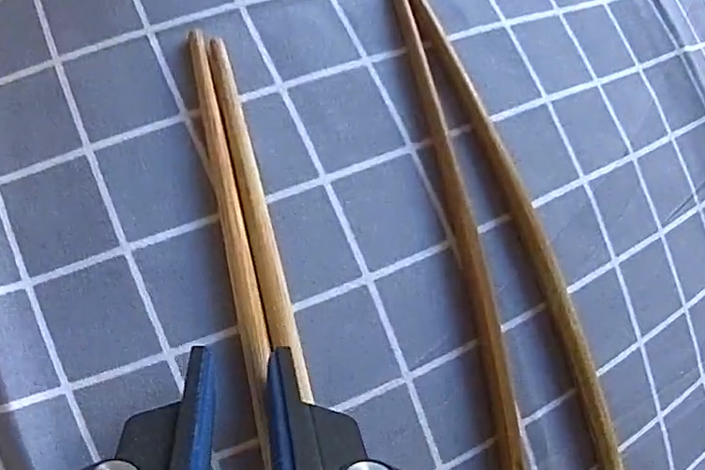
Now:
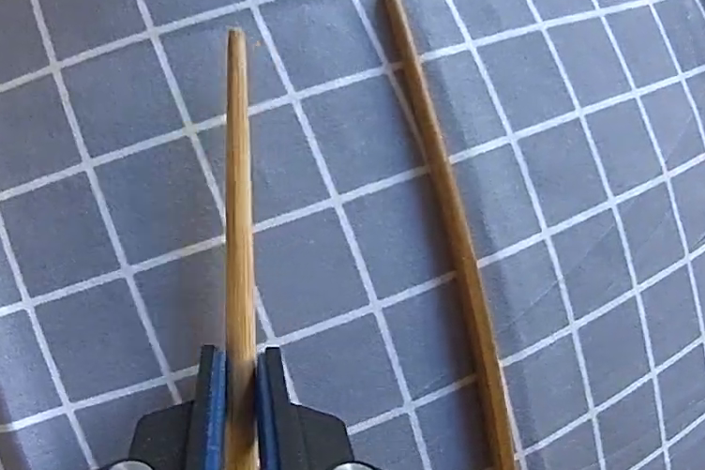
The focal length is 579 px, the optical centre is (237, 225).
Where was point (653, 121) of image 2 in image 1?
[616, 106]
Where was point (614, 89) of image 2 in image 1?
[577, 78]
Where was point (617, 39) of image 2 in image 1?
[576, 35]
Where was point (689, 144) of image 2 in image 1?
[652, 126]
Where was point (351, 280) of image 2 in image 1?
[342, 253]
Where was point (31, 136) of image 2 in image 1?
[33, 123]
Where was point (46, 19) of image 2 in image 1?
[48, 18]
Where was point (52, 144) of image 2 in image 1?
[53, 130]
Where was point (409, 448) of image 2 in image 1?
[409, 419]
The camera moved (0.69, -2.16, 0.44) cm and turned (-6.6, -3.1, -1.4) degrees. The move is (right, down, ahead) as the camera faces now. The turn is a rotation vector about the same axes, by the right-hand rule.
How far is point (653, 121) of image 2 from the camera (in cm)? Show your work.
Same point in image 1: (616, 106)
Lens distortion: too large to triangulate
Depth by eye: about 14.1 cm
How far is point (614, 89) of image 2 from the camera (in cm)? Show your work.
Same point in image 1: (577, 78)
Lens distortion: too large to triangulate
Depth by eye: about 14.1 cm
